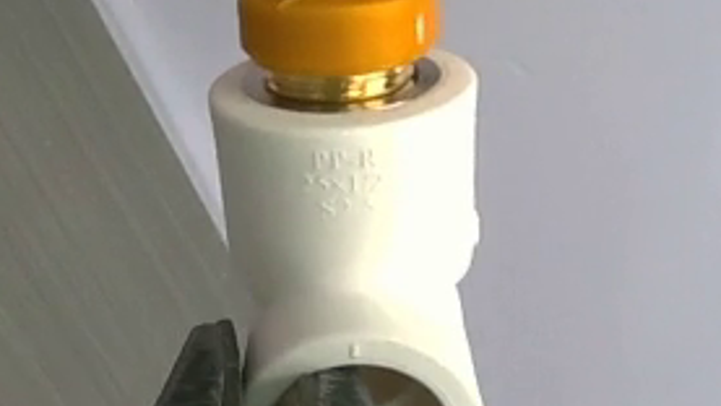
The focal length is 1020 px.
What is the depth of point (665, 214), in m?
0.61
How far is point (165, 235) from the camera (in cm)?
61.2
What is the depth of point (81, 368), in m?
0.52
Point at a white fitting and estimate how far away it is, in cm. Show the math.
Pixel: (350, 204)
Opposite edges: (240, 278), (464, 271)
Apparent span = √((464 − 240)² + (278 − 271)²) = 224 px
True span ≈ 2.8 cm
Depth = focal length × true span ÷ apparent span = 1020 × 2.8 ÷ 224 = 12.8 cm
